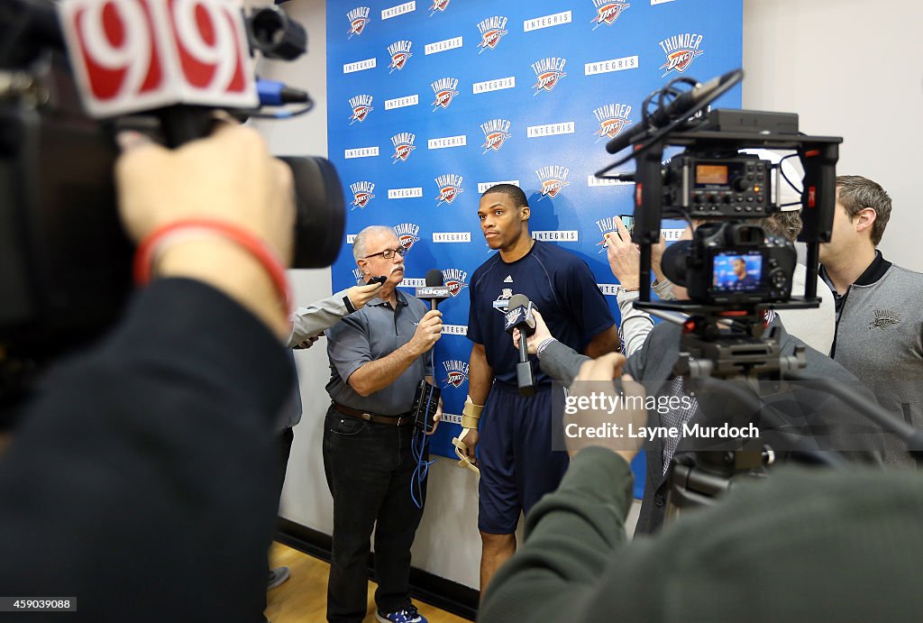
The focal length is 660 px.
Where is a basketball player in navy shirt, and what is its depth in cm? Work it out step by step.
Position in the image: (498, 361)
Endpoints: (484, 588), (523, 192)
Span in pixels = sqrt((523 - 484)^2 + (588 - 192)^2) = 398 px
Physical span ≈ 141.2 cm
Depth = focal length * physical span / span in pixels = 660 * 141.2 / 398 = 234.2 cm
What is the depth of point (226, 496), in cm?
45.9
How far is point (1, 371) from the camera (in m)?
0.54
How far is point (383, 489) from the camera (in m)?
2.46
